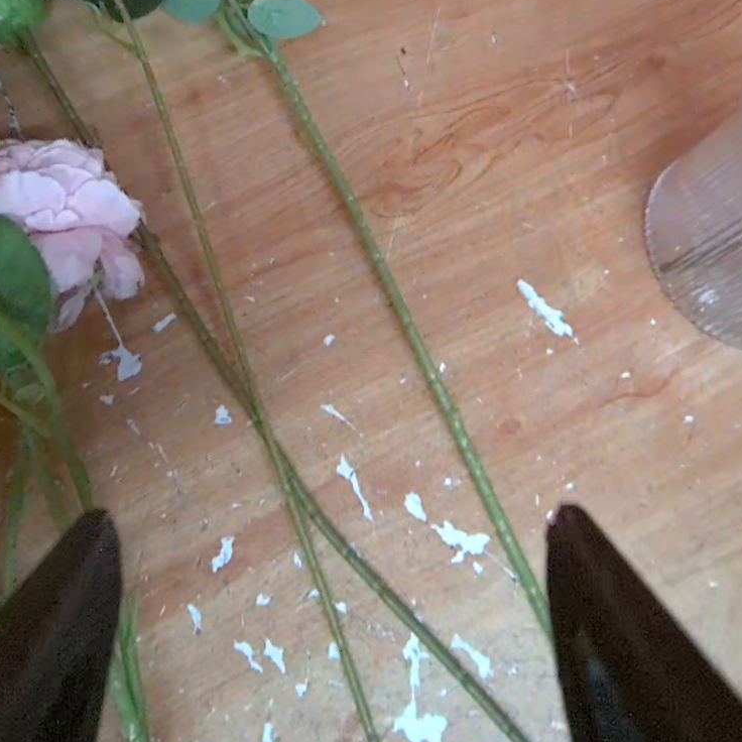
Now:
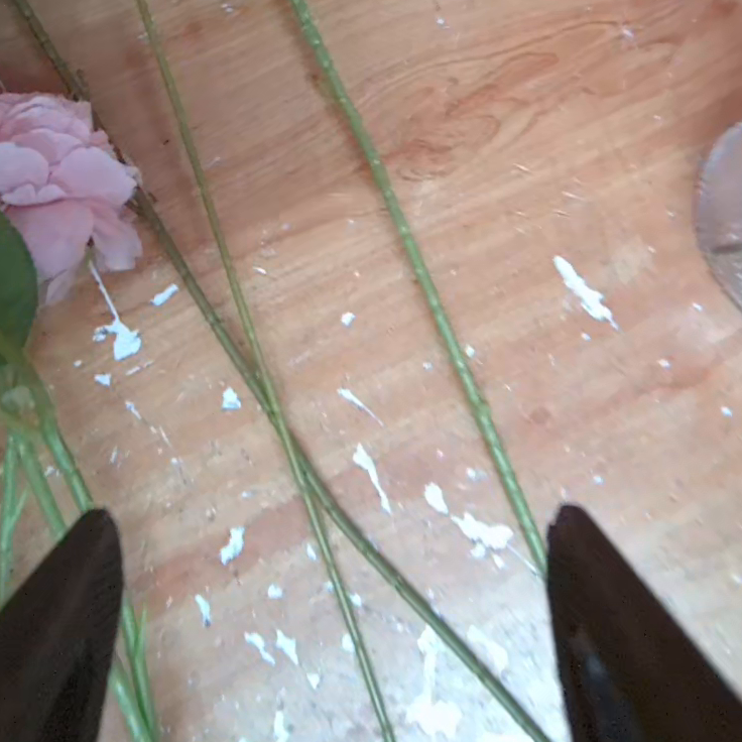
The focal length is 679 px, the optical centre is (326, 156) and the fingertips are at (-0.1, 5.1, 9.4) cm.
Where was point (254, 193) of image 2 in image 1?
[245, 231]
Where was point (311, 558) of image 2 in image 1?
[297, 565]
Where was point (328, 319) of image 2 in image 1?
[311, 340]
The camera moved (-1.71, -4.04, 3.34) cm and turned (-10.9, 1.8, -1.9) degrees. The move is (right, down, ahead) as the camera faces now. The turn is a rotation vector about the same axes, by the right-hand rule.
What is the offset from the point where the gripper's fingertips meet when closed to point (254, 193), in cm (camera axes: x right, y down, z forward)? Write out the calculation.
In image 1: (245, 231)
Lens distortion: small
With the camera's turn undone = (245, 231) rotated by (10.9, -1.8, 1.9) degrees = (223, 98)
Disparity in y = 98 - 193 = -95 px
Pixels from centre = 98 - 156 = -58 px
Depth = (focal length * move down - pixels from centre * move ahead) / disparity = (679 * (-4.04) - (-58) * 3.34) / (-95) = (-2743.16 - (-193.72)) / (-95) = -2549.44 / (-95) = 26.8 cm
Right of the camera = (x - centre x) * depth / focal length = (254 - 326) * 26.8 / 679 = -2.8 cm
Down from the camera = (y - centre y) * depth / focal length = (193 - 156) * 26.8 / 679 = 1.5 cm
Offset = (right, down, depth) - fingertips = (-2.8, 1.5, 26.8) - (-0.1, 5.1, 9.4) = (-2.7, -3.6, 17.4) cm
Would closing now pinch that exact spot? no
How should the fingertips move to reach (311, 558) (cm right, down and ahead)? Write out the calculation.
In image 1: (297, 565)
Lens distortion: small
With the camera's turn undone = (297, 565) rotated by (10.9, -1.8, 1.9) degrees = (269, 405)
Disparity in y = 405 - 558 = -153 px
Pixels from centre = 405 - 156 = 249 px
Depth = (focal length * move down - pixels from centre * move ahead) / disparity = (679 * (-4.04) - 249 * 3.34) / (-153) = (-2743.16 - 831.66) / (-153) = -3574.82 / (-153) = 23.4 cm
Right of the camera: about -0.6 cm
Down from the camera: about 13.0 cm
Offset = (right, down, depth) - fingertips = (-0.6, 13.0, 23.4) - (-0.1, 5.1, 9.4) = (-0.5, 7.9, 14.0) cm
Would closing now pinch that exact spot? no
